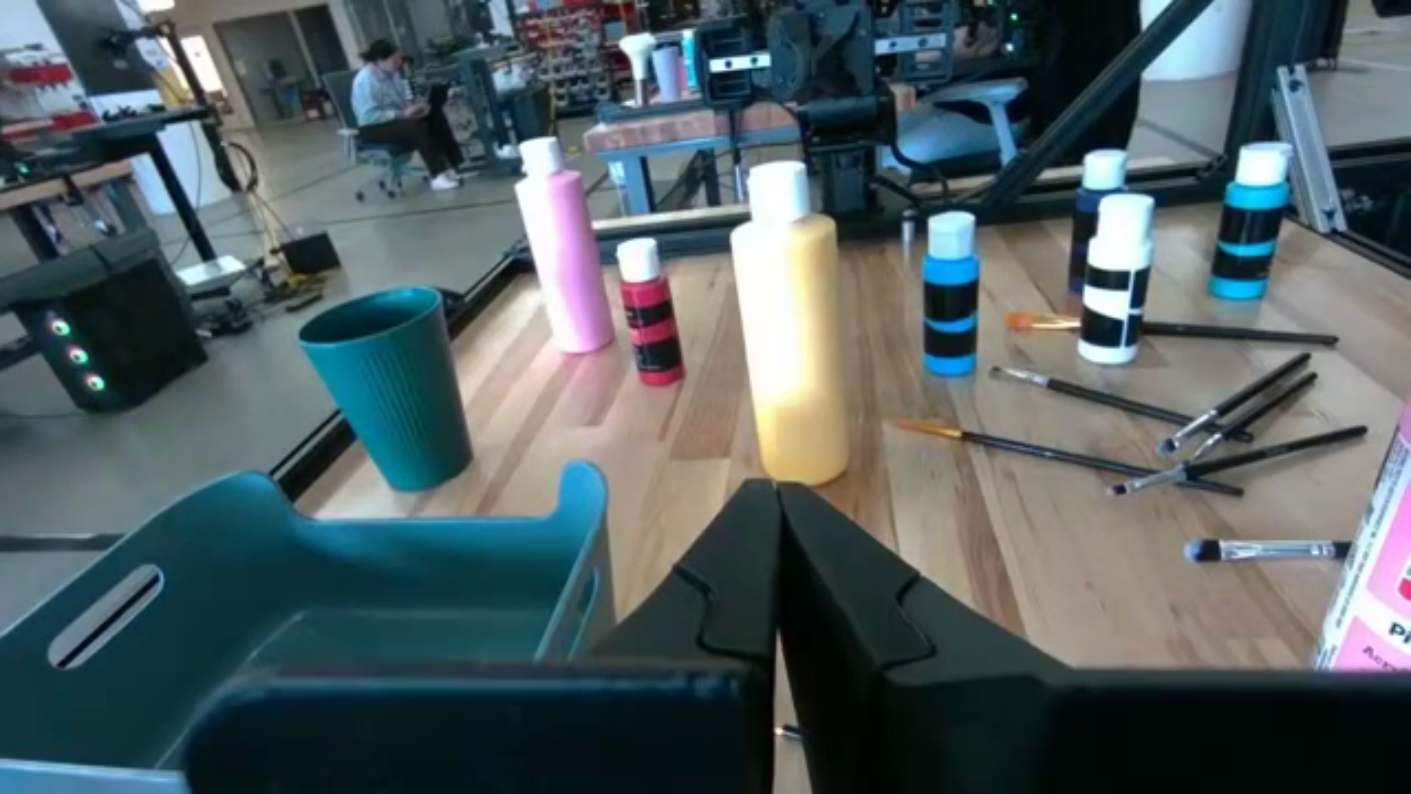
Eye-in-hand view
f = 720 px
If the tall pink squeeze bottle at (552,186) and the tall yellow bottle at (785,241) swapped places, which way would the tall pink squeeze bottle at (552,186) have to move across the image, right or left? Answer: Right.
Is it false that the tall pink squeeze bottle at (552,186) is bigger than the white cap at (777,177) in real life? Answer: No.
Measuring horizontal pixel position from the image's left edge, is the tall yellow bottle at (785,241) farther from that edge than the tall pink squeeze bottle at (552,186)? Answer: Yes.
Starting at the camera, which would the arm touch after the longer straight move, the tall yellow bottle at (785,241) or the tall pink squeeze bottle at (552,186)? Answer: The tall pink squeeze bottle.
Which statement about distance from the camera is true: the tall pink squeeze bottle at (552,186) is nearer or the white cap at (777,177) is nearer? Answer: The white cap is nearer.
